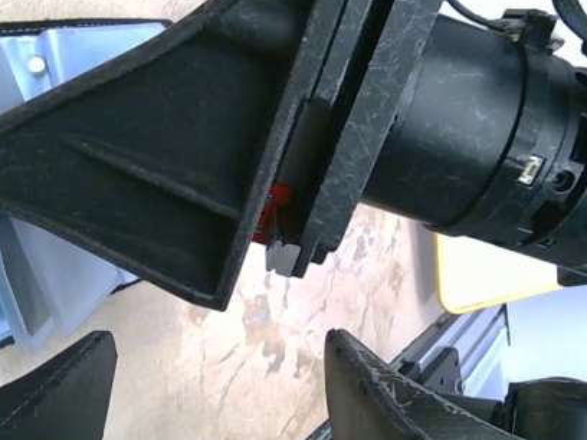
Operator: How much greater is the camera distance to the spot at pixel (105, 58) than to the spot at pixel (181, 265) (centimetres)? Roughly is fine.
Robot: approx. 8 cm
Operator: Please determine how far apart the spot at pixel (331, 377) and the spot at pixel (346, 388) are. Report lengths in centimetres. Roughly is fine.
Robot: approx. 2 cm
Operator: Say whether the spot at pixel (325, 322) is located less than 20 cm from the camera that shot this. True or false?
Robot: false
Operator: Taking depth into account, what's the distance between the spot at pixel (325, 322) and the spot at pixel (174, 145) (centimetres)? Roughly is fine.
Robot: approx. 25 cm
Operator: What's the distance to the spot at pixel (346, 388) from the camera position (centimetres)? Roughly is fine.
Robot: approx. 12 cm
